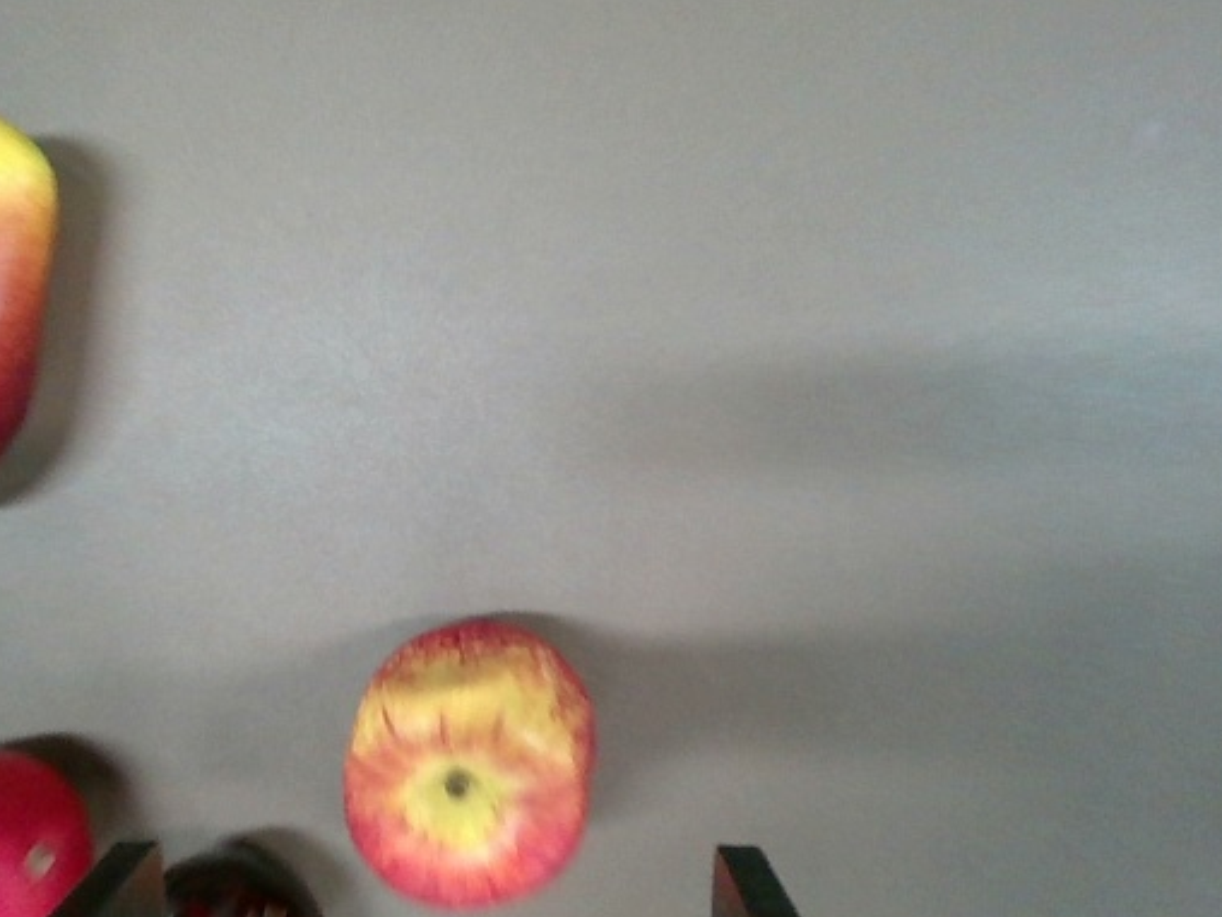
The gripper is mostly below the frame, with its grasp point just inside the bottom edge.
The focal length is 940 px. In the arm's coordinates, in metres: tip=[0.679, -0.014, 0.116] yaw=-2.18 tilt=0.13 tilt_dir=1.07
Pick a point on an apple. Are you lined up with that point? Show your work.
Apple: at (470, 761)
Spot straight below the gripper: (488, 765)
Gap right in the picture ≈ -0.004 m
Gap up in the picture ≈ 0.001 m
Picture right, in the arm's axes = (cos(yaw), sin(yaw)) = (cos(-2.18), sin(-2.18)) = (-0.572, -0.820)
Picture up, in the arm's axes = (-sin(yaw), cos(yaw)) = (0.820, -0.572)
Move = gap right × picture right + gap up × picture up = -0.004 × (-0.572, -0.820) + 0.001 × (0.820, -0.572) = (0.003, 0.003) m
Goal = tip + move = (0.679, -0.014) + (0.003, 0.003) = (0.682, -0.011) m
Distance to move = √(0.003² + 0.003²) = 0.004 m
Lined up (within 0.02 m)? 0.004 < 0.02, so yes
